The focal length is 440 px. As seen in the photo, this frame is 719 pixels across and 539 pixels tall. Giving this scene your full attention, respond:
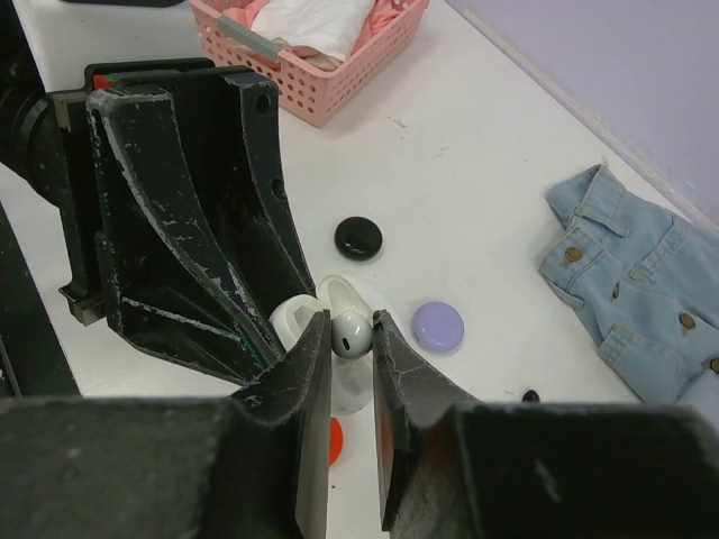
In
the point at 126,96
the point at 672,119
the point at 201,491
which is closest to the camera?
the point at 201,491

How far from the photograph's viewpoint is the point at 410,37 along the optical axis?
63.0 centimetres

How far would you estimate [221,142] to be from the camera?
6.60 inches

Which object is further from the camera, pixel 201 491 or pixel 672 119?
pixel 672 119

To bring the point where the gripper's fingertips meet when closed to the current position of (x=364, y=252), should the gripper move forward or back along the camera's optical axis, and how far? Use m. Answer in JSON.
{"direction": "forward", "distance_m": 0.281}

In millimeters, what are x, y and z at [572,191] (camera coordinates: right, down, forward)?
(262, -98, 535)

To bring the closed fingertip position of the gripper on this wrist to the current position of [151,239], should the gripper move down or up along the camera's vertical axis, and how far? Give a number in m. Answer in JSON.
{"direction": "up", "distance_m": 0.028}

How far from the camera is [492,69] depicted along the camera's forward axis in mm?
665

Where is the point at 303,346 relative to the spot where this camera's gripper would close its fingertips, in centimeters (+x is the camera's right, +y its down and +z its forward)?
(-1.2, 0.2, -4.2)

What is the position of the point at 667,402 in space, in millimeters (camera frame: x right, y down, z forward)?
(282, 120, 396)

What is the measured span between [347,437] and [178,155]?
28.2cm

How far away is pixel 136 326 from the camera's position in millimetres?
171

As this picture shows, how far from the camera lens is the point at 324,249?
44.2 cm

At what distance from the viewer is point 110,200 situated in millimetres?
138

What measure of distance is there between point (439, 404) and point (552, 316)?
1.395 ft

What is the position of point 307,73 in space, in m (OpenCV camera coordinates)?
(-0.055, -0.207, 0.459)

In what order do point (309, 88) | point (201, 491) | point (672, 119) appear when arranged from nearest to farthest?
point (201, 491)
point (309, 88)
point (672, 119)

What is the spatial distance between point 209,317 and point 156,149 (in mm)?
63

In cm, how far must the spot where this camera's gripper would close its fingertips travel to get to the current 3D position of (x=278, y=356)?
3.1

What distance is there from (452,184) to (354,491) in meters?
0.350

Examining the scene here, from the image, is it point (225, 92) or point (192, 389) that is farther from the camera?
point (192, 389)

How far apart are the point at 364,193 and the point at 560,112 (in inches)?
14.11

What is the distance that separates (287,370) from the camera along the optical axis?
9.3cm

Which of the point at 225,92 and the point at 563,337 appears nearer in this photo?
the point at 225,92

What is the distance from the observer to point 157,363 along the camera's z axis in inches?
14.11

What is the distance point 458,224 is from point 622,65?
12.87 inches

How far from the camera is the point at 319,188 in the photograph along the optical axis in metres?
0.481
